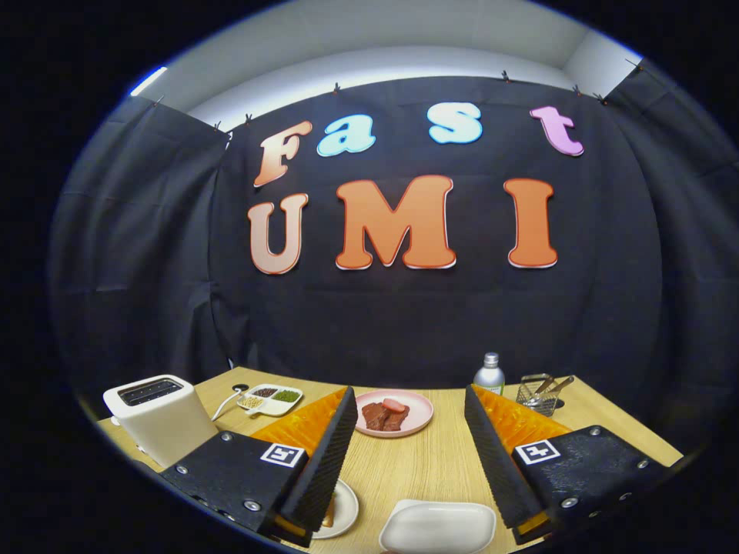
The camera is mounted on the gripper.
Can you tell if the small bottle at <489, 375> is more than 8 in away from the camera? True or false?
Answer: true
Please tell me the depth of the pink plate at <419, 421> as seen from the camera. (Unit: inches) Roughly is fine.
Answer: 18 in
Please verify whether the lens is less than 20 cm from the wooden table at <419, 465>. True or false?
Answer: false
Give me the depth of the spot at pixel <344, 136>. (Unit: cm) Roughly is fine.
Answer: 86 cm
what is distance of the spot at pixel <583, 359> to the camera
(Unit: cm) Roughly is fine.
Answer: 57 cm
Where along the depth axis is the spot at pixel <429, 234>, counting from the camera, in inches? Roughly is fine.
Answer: 29 in
